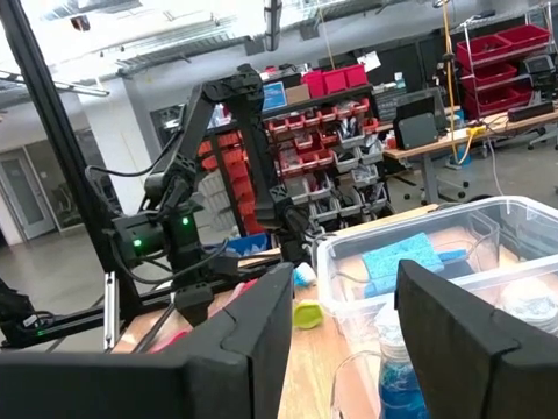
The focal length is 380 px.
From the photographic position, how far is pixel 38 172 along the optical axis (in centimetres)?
520.0

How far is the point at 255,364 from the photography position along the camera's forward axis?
6.1 cm

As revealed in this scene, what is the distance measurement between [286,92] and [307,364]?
6.791ft

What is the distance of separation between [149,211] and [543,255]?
1.790ft

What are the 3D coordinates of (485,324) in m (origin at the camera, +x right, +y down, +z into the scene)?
(0.037, 0.020, 0.064)

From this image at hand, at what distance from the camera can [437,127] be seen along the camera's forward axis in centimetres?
239.4

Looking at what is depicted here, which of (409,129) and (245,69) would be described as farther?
(409,129)

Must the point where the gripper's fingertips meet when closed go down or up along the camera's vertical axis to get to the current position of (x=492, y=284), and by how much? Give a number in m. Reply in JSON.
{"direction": "down", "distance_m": 0.041}

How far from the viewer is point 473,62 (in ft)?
11.134

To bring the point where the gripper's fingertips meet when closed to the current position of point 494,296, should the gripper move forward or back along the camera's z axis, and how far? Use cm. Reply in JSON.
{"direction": "forward", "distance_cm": 18.3}

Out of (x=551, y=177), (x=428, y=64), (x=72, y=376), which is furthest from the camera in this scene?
(x=428, y=64)

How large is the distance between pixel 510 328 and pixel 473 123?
2.774 meters

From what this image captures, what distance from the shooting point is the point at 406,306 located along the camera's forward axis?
9.2 cm

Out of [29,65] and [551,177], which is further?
[551,177]

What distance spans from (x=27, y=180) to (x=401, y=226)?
5.920 m

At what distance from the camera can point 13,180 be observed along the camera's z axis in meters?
5.195

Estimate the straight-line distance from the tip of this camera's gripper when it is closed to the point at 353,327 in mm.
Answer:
226

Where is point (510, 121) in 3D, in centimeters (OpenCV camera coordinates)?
(147.1, -55.6, 227.0)

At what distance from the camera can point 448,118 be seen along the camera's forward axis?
8.409ft

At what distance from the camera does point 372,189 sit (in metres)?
2.476

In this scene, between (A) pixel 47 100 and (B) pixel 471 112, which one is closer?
(A) pixel 47 100

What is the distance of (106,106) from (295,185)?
3.925 meters

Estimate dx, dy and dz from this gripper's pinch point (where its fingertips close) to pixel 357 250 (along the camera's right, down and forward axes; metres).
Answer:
(0.085, 0.035, 0.376)

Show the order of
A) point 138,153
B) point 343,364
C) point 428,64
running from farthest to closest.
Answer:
1. point 138,153
2. point 428,64
3. point 343,364

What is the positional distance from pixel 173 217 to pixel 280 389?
21.65 inches

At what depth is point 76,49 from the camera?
14.347 feet

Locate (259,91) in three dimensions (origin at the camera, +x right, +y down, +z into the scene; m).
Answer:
(-0.035, -0.225, 0.722)
